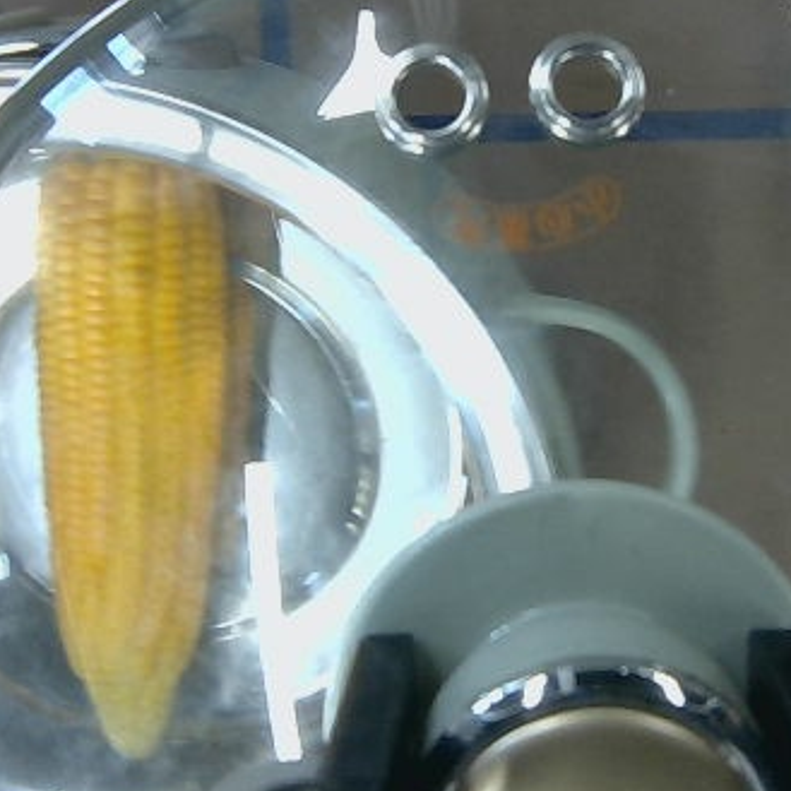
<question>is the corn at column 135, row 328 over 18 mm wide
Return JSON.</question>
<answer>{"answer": true}</answer>
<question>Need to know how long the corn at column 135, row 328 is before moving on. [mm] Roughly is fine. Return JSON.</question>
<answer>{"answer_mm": 117}</answer>
